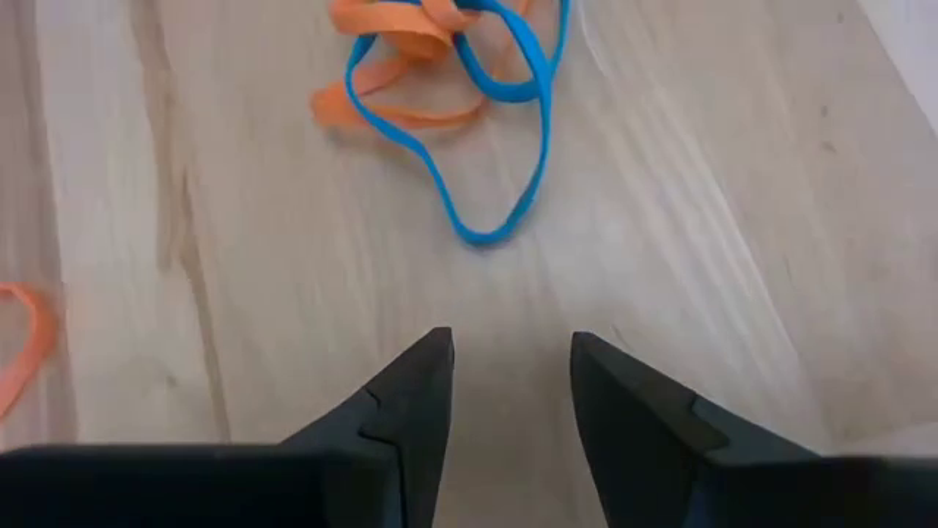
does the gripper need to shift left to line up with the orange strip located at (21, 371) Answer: yes
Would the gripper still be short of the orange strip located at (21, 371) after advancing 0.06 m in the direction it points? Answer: no
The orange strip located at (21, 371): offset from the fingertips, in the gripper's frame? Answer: left: 0.146 m, down: 0.024 m and forward: 0.025 m
